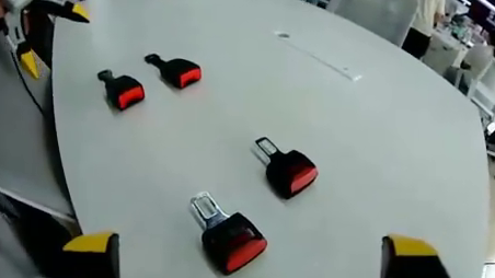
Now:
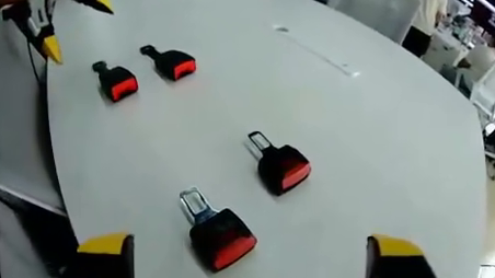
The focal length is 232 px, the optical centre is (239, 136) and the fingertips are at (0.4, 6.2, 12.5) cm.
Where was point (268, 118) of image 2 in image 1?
[274, 124]
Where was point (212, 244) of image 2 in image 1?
[223, 247]
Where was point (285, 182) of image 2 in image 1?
[293, 186]
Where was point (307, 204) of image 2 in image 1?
[315, 206]
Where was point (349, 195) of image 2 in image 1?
[356, 197]
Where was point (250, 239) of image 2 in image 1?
[261, 241]
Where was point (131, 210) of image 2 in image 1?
[141, 217]
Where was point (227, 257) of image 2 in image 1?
[238, 260]
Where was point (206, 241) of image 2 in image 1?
[218, 245]
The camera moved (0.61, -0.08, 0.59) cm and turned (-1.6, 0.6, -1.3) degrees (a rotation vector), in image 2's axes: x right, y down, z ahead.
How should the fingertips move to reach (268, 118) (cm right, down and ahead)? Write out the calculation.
Match in image 1: (274, 124)
Lens distortion: small
With the camera's turn undone = (274, 124) rotated by (1.6, -0.6, 1.3) degrees = (272, 118)
Disparity in x = 272 - 268 = 4 px, too small to triangulate
Depth ~ 34.0 cm
Right of the camera ~ 4.4 cm
Down from the camera ~ -2.7 cm
From the fingertips = (right, down, depth) - fingertips = (4.4, -2.7, 34.0) - (0.4, 6.2, 12.5) = (4.0, -8.9, 21.5) cm
If I closed now, would that point be between the fingertips? no
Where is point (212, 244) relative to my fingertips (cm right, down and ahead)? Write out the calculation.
Match in image 1: (223, 247)
Lens distortion: small
With the camera's turn undone = (223, 247) rotated by (1.6, -0.6, 1.3) degrees = (218, 239)
Disparity in x = 218 - 212 = 6 px, too small to triangulate
Depth ~ 18.7 cm
Right of the camera ~ -2.3 cm
Down from the camera ~ 9.4 cm
From the fingertips = (right, down, depth) - fingertips = (-2.3, 9.4, 18.7) - (0.4, 6.2, 12.5) = (-2.7, 3.2, 6.2) cm
If I closed now, would that point be between the fingertips? no
